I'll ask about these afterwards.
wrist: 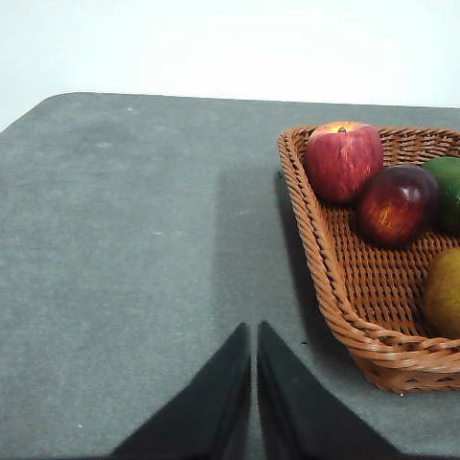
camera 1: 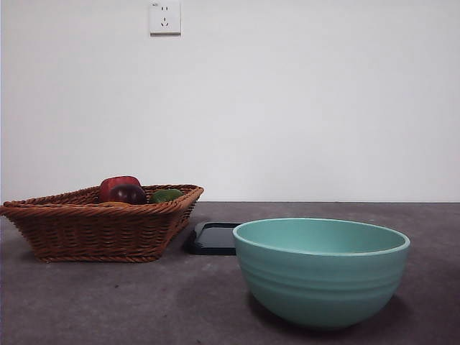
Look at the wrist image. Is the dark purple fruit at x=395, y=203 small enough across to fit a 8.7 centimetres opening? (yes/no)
yes
